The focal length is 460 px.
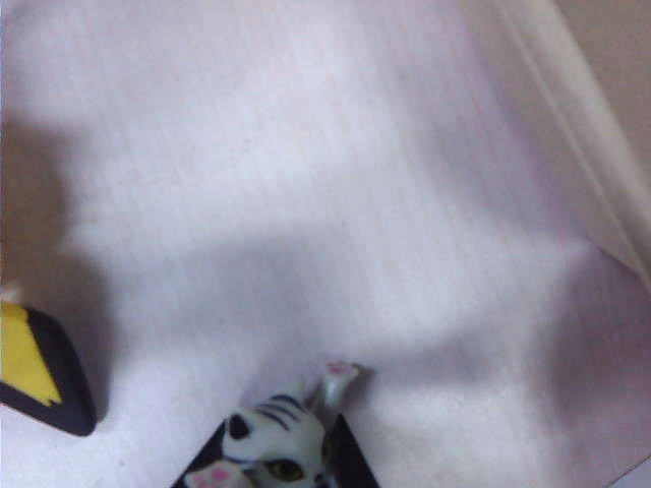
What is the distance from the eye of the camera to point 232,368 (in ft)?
0.331

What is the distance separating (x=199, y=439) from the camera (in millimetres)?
102

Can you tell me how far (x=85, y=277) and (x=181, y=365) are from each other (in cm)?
2.7

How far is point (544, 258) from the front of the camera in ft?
0.339

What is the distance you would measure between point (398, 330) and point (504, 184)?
1.55 inches

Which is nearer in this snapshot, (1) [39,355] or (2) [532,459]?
(1) [39,355]

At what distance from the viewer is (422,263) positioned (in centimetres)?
10.1

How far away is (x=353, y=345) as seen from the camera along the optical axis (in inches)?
4.04

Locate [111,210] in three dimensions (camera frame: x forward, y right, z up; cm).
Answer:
(9.5, -4.5, 0.6)

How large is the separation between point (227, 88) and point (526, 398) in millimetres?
95

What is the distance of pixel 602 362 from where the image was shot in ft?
0.354

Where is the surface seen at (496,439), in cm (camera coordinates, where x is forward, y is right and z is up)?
(10.9, 3.9, -4.6)

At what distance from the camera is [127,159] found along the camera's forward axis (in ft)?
0.307

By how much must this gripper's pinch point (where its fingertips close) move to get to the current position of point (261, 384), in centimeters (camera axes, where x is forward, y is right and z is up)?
(0.6, -0.6, 0.6)

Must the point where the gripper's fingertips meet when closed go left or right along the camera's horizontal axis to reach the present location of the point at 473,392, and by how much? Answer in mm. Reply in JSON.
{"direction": "right", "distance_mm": 42}

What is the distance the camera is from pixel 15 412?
9.8 centimetres

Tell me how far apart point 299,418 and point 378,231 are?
0.043 meters

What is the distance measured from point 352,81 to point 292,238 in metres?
0.035

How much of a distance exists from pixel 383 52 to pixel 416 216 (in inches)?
1.35

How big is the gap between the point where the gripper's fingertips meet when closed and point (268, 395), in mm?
9

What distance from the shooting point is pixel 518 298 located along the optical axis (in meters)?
0.104

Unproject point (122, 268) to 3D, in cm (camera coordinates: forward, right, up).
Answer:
(9.6, -4.3, -0.5)
